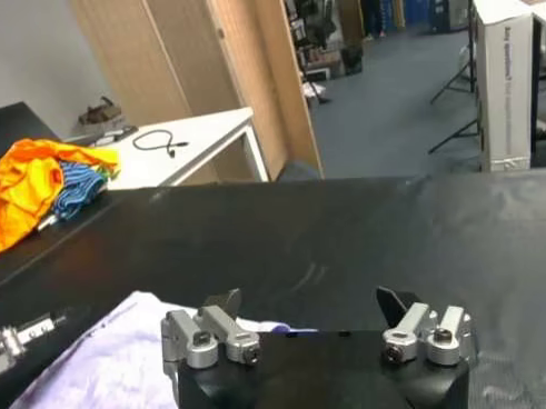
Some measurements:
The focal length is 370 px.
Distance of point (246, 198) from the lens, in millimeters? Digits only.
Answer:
690
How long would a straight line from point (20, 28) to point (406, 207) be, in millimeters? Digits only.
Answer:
4326
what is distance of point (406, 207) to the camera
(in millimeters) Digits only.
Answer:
509
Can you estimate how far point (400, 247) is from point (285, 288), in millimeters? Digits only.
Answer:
151
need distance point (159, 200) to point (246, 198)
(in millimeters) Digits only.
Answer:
230
